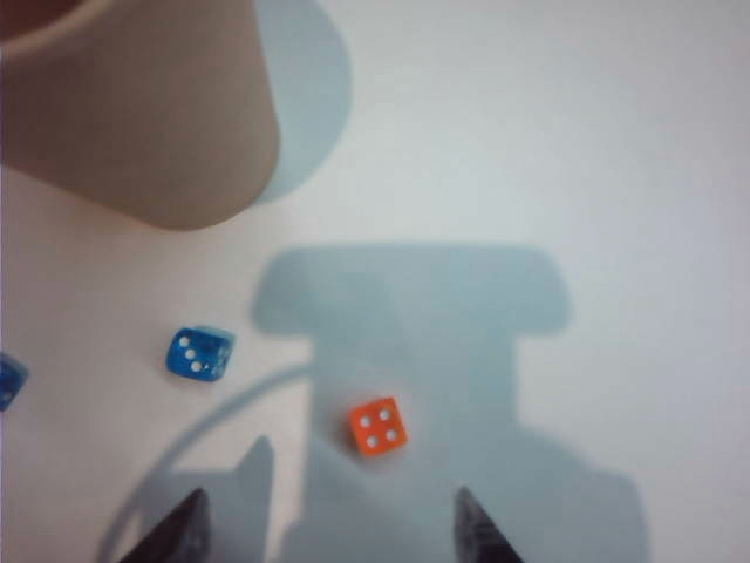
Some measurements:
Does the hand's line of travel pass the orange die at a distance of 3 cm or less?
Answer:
Yes
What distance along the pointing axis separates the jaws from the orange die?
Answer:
3.1 cm
